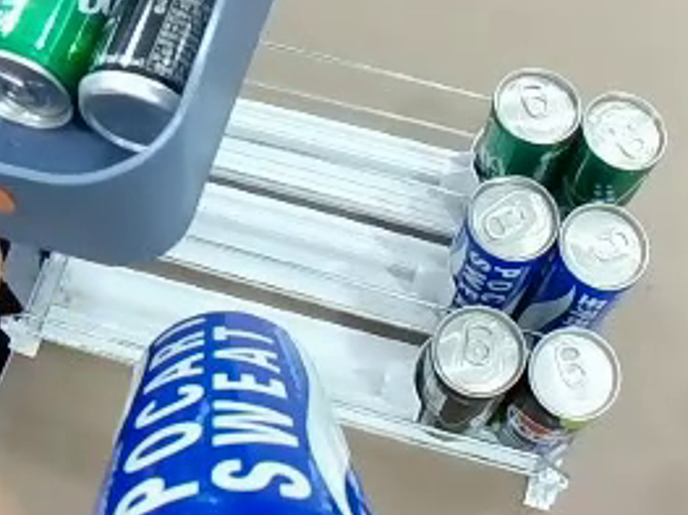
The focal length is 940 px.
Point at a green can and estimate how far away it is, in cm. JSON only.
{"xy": [527, 139], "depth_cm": 51.7}
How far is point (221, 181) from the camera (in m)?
0.674
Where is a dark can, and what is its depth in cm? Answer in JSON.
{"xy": [153, 40], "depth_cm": 36.2}
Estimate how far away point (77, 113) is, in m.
0.397
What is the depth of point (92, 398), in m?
0.633
